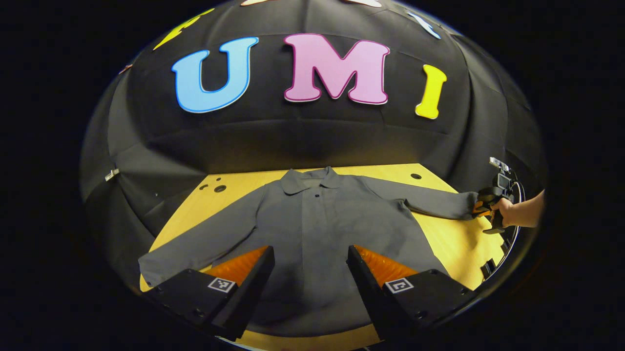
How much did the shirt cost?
I can't tell the shirt's price from a photo.
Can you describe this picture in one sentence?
A wide-angle view shows a grey collared shirt spread on a yellow surface, with gripper fingers in front, a hand holding a device at the right, and colourful letters on a black backdrop.
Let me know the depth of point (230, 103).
About 16.2 in.
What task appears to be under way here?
Someone seems to be spreading out or folding a shirt using grippers.
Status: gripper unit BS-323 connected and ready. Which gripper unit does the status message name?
BS-323
